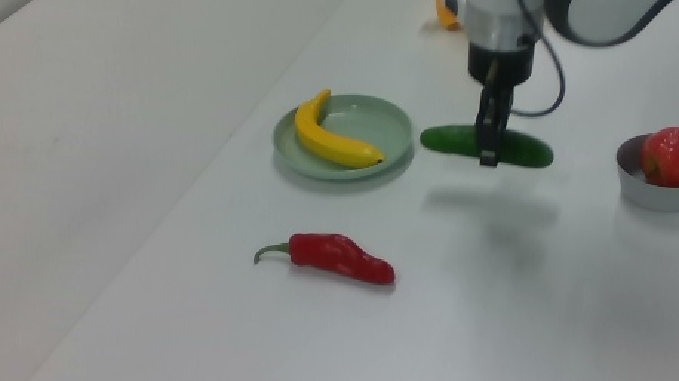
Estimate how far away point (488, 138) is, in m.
1.050
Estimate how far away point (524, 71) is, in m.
1.022
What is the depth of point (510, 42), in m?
0.980
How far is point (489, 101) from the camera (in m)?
1.044
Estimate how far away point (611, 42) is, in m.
0.870
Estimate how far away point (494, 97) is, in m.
1.038
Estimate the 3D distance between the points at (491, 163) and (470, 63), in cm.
13.8
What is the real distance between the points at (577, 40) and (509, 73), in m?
0.145
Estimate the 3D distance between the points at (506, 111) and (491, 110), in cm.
3.4
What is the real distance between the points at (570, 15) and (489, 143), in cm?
24.7
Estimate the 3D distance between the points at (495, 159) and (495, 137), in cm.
7.0
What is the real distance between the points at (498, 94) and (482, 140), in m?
0.058
